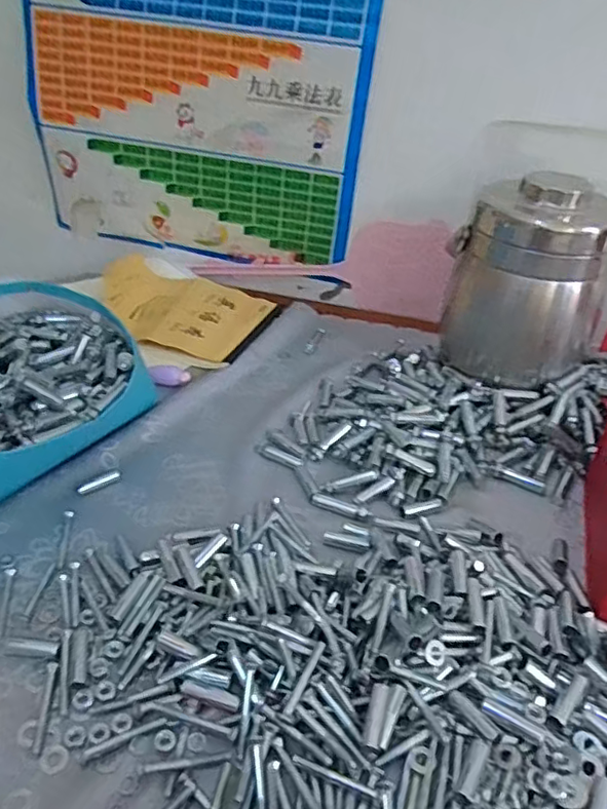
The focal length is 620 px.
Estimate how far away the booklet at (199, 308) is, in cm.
83.5
